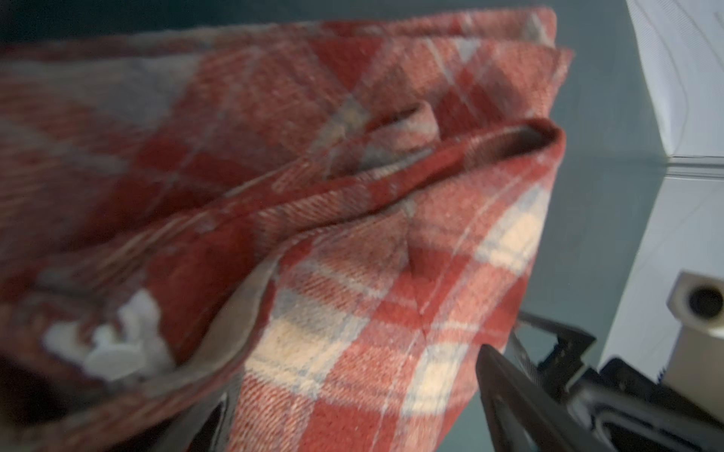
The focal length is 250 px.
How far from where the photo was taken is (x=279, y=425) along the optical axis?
0.317 ft

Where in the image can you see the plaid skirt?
[352,274]

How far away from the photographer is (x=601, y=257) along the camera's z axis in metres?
0.343

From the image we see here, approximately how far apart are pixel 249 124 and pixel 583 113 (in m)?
0.299

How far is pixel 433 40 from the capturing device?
0.410 ft

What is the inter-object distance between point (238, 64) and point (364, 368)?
127 millimetres

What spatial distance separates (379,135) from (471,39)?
0.075m

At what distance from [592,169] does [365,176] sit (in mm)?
303

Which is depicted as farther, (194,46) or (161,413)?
(194,46)

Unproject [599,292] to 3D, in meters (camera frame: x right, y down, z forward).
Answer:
(0.348, 0.098, 0.367)

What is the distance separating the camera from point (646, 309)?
18.19 inches

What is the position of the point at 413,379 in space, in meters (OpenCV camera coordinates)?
(0.027, 0.077, 0.130)

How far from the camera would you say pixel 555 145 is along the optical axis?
0.444ft

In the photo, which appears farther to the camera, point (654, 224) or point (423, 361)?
point (654, 224)

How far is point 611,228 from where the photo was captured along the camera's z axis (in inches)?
13.59

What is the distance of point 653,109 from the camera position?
0.352 meters

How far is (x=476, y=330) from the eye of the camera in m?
0.149
